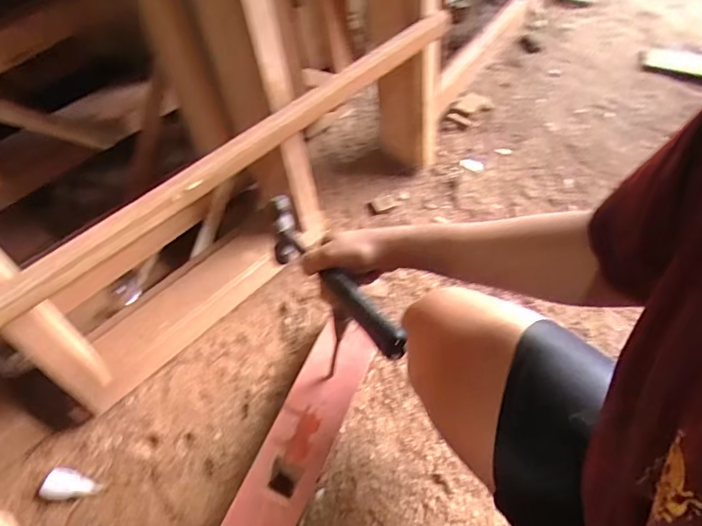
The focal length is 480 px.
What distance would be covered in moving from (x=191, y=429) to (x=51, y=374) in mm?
227

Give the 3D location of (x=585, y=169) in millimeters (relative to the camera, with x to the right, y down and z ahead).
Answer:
(498, -199, 1050)

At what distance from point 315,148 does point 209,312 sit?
43.2cm

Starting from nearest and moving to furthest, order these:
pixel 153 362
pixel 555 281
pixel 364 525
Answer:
pixel 555 281
pixel 364 525
pixel 153 362

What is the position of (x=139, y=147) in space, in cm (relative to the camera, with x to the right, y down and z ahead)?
(-45.2, -24.6, 101.4)

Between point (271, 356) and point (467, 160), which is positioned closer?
point (271, 356)

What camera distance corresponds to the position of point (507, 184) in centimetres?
104.1

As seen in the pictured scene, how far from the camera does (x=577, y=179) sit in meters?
1.040

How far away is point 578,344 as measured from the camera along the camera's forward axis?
0.534m

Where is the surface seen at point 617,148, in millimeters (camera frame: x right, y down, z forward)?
(581, -249, 1081)

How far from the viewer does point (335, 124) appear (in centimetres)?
108.0

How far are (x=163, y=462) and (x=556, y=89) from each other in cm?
111.4

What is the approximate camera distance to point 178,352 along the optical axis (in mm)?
815

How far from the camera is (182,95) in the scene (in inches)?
36.23

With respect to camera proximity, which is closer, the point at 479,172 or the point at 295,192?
the point at 295,192

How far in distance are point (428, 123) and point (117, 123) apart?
24.70 inches

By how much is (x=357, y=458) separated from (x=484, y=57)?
0.876 meters

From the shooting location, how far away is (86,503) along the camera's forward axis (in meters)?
0.692

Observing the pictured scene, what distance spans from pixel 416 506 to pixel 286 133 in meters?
0.593

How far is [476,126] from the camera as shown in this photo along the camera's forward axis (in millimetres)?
1091

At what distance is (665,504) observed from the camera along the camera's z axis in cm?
24.4

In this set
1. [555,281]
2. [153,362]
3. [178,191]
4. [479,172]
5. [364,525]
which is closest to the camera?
[555,281]

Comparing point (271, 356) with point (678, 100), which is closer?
point (271, 356)
